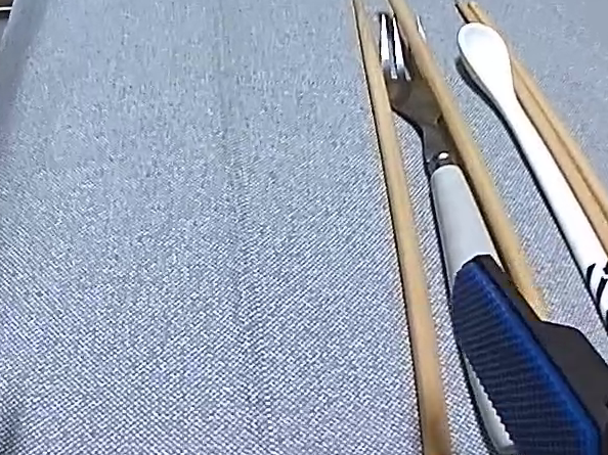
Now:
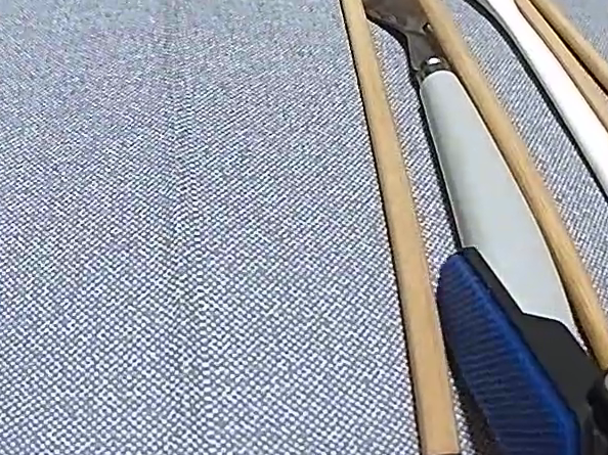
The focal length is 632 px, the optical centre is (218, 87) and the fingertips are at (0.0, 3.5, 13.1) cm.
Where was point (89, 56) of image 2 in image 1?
[159, 143]
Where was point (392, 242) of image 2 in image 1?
[407, 305]
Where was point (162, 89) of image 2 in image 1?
[223, 177]
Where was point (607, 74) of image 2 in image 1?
[588, 162]
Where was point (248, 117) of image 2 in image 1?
[293, 202]
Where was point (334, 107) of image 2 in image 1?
[361, 194]
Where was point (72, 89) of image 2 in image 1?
[147, 172]
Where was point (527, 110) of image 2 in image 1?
[519, 194]
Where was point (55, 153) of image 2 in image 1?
[134, 227]
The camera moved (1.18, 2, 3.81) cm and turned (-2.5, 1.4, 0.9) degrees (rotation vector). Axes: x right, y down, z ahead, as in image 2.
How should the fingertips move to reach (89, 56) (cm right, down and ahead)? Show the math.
In image 1: (159, 143)
Lens distortion: small
Without the rotation = (159, 143) rotated by (2.5, -1.4, -0.9) degrees = (144, 116)
Parallax in y = 116 - 56 = 60 px
Pixels from centre = 116 - 87 = 29 px
Depth = (focal length * move down - pixels from centre * move ahead) / parallax = (632 * 2 - 29 * 3.81) / 60 = (1264 - 110.49) / 60 = 1153.51 / 60 = 19.2 cm
Right of the camera = (x - centre x) * depth / focal length = (89 - 218) * 19.2 / 632 = -3.9 cm
Down from the camera = (y - centre y) * depth / focal length = (56 - 87) * 19.2 / 632 = -0.9 cm
From the fingertips = (right, down, depth) - fingertips = (-3.9, -0.9, 19.2) - (0.0, 3.5, 13.1) = (-3.9, -4.4, 6.1) cm
Is that point where the fingertips would close? no
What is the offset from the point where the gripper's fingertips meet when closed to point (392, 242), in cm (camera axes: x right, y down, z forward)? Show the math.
In image 1: (407, 305)
Lens distortion: too large to triangulate
Depth ~ 12.7 cm
Right of the camera ~ 3.7 cm
Down from the camera ~ 3.3 cm
From the fingertips = (right, down, depth) - fingertips = (3.7, 3.3, 12.7) - (0.0, 3.5, 13.1) = (3.7, -0.2, -0.4) cm
Is that point where the fingertips would close? maybe
